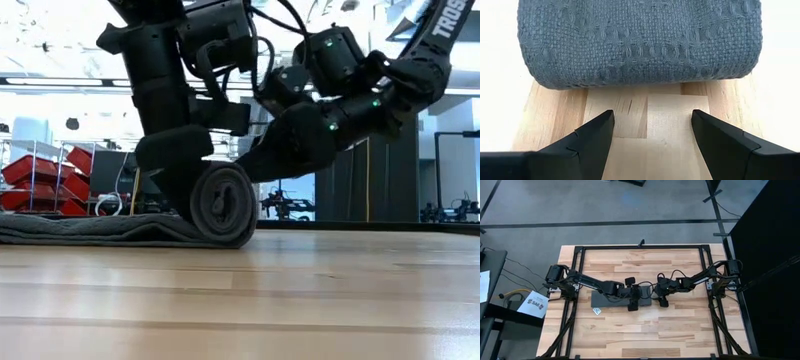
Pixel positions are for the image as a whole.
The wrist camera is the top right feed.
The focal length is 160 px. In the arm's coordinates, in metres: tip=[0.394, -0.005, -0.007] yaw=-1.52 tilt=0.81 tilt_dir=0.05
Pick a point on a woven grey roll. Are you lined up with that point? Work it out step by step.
Woven grey roll: pixel (640, 43)
Where the gripper would land if it went straight down: (655, 119)
Error right in the picture ≈ -0.011 m
Error up in the picture ≈ 0.029 m
Picture right, in the arm's axes = (cos(yaw), sin(yaw)) = (cos(-1.52), sin(-1.52)) = (0.051, -0.999)
Picture up, in the arm's axes = (-sin(yaw), cos(yaw)) = (0.999, 0.051)
Move = error right × picture right + error up × picture up = -0.011 × (0.051, -0.999) + 0.029 × (0.999, 0.051) = (0.028, 0.012) m
Target = tip + move = (0.394, -0.005) + (0.028, 0.012) = (0.422, 0.007) m
Distance to move = √(0.028² + 0.012²) = 0.030 m
Lined up (within 0.02 m)? 0.030 ≥ 0.02, so no
